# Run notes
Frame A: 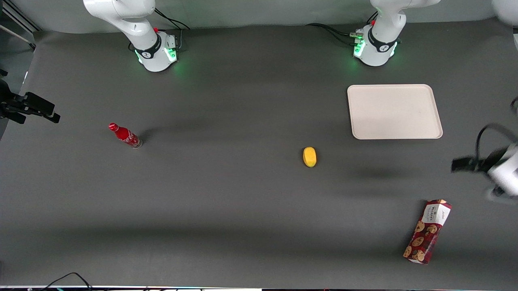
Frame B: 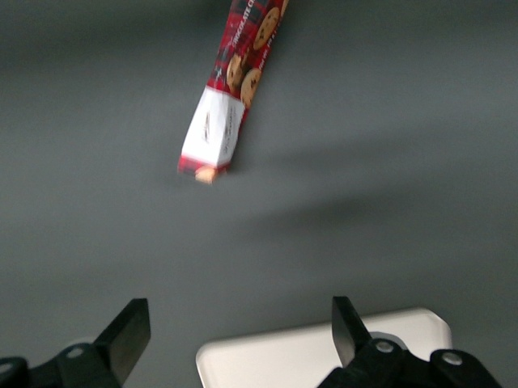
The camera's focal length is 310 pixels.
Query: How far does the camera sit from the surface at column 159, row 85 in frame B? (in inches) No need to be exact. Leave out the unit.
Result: 14
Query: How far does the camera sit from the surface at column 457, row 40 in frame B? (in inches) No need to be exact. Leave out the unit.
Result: 13
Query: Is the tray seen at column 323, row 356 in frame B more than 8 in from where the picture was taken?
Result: yes
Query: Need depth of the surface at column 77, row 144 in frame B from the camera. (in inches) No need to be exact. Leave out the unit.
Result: 15
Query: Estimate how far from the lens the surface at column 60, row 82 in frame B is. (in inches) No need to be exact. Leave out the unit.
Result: 14
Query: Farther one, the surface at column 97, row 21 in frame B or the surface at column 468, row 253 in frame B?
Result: surface at column 468, row 253 in frame B
